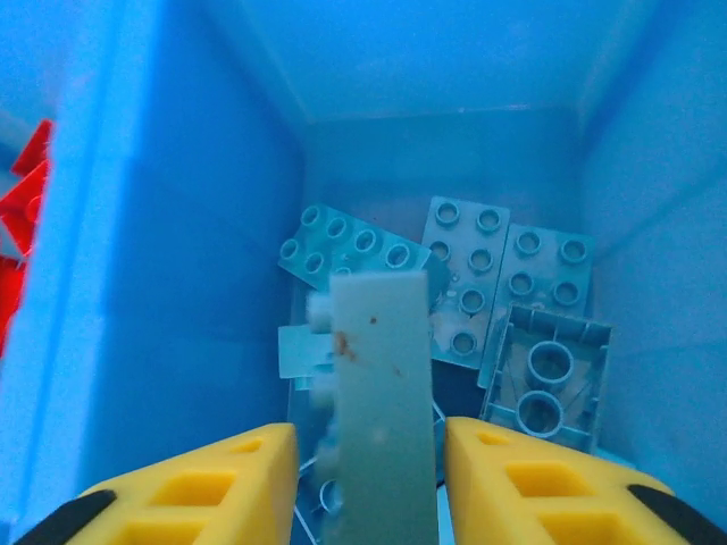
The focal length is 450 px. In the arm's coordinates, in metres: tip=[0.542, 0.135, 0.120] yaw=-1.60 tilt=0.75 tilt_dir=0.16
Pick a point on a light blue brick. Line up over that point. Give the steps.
Light blue brick: pixel (382, 385)
Spot straight below the gripper: (370, 440)
Offset right in the image ~ 0.006 m
Offset up in the image ~ 0.011 m
Image right, in the arm's axes = (cos(yaw), sin(yaw)) = (cos(-1.60), sin(-1.60)) = (-0.029, -1.000)
Image up, in the arm's axes = (-sin(yaw), cos(yaw)) = (1.000, -0.029)
Move = offset right * image right + offset up * image up = 0.006 * (-0.029, -1.000) + 0.011 * (1.000, -0.029) = (0.011, -0.006) m
Goal = tip + move = (0.542, 0.135) + (0.011, -0.006) = (0.553, 0.129) m
Distance to move = sqrt(0.011**2 + (-0.006)**2) = 0.013 m
Lined up to begin with (within 0.02 m)? 0.013 < 0.02, so yes
